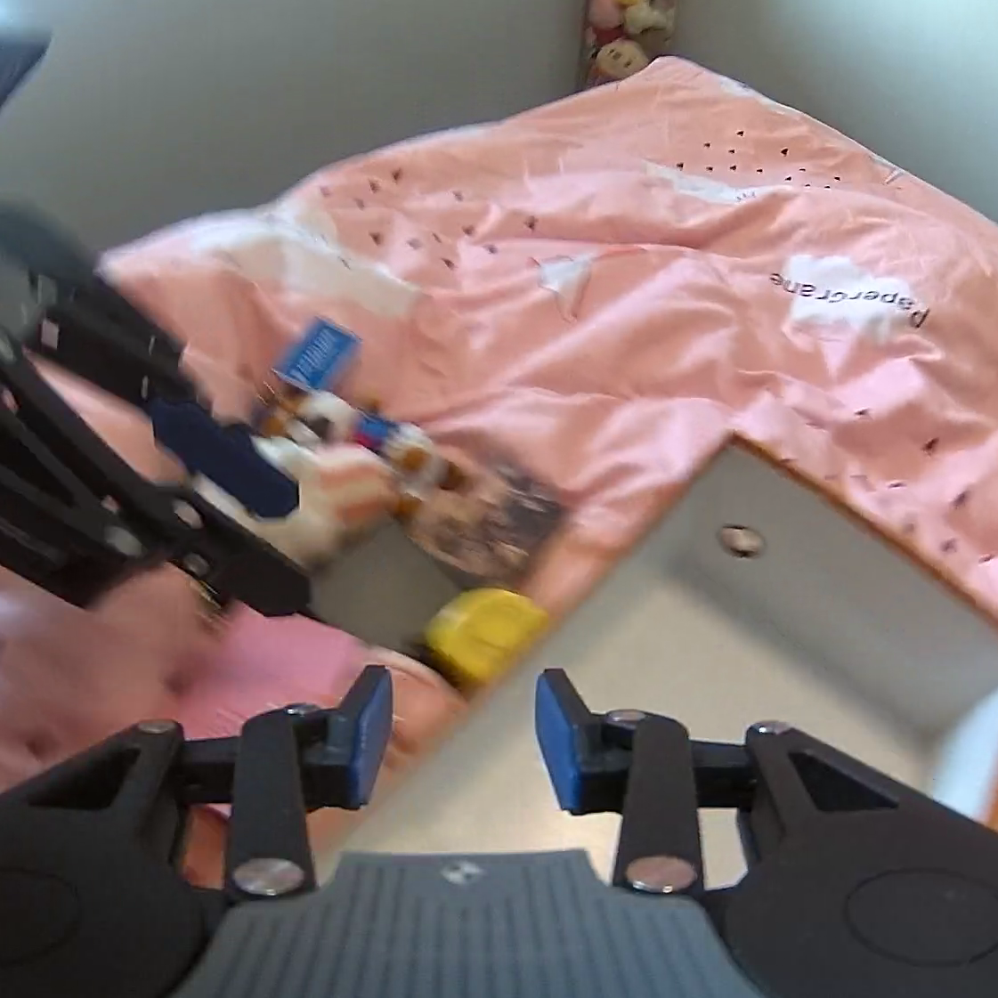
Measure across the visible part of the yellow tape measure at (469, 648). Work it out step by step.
Real span ≈ 5.3 cm
Opposite edges: (445, 679), (513, 593)
Apparent span = √((513 - 445)² + (679 - 593)²) = 110 px
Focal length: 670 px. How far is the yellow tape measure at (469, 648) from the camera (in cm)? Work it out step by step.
Depth = focal length × real span / apparent span = 670 × 5.3 / 110 = 32.3 cm
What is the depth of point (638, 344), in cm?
48.6
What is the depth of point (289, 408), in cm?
40.4
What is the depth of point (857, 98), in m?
1.327
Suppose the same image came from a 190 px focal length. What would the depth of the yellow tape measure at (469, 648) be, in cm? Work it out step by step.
Depth = focal length × real span / apparent span = 190 × 5.3 / 110 = 9.2 cm
